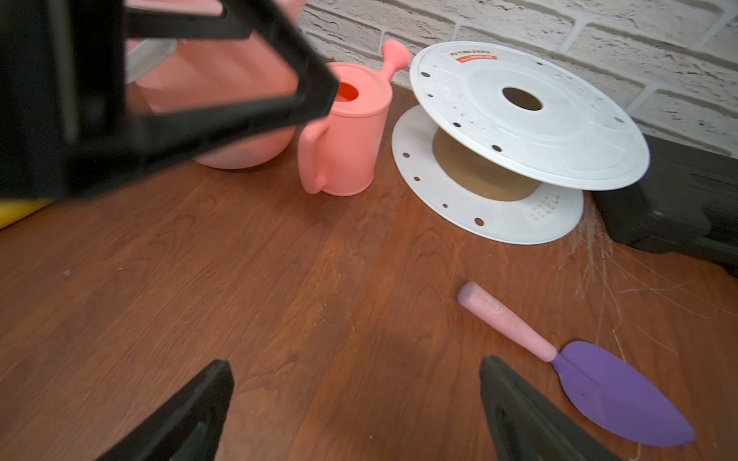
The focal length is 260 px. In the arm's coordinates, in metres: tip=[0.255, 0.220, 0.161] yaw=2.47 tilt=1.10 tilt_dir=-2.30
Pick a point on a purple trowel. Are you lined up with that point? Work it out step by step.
Purple trowel: at (608, 391)
Going straight down, the gripper lands at: (339, 406)
Error right in the image: about 0.255 m
Error up in the image: about 0.015 m
Image right, in the arm's axes = (cos(yaw), sin(yaw)) = (cos(2.47), sin(2.47)) = (-0.783, 0.622)
Image up, in the arm's axes = (-sin(yaw), cos(yaw)) = (-0.622, -0.783)
Move = error right * image right + error up * image up = 0.255 * (-0.783, 0.622) + 0.015 * (-0.622, -0.783) = (-0.209, 0.147) m
Goal = tip + move = (0.255, 0.220) + (-0.209, 0.147) = (0.046, 0.367) m
Length of the move = sqrt((-0.209)^2 + 0.147^2) = 0.256 m
Lined up (within 0.02 m)? 0.256 >= 0.02, so no
